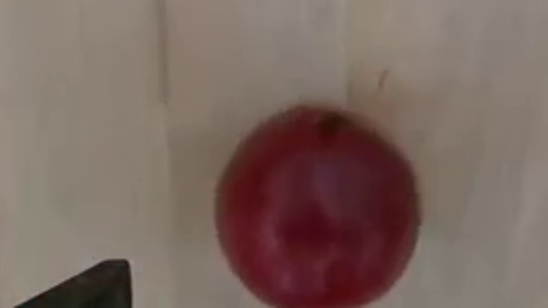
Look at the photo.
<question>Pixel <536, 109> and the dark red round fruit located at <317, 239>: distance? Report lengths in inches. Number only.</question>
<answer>3.1</answer>
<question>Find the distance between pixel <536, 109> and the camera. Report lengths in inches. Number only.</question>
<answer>7.1</answer>
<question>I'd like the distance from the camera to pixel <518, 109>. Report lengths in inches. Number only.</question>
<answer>7.1</answer>
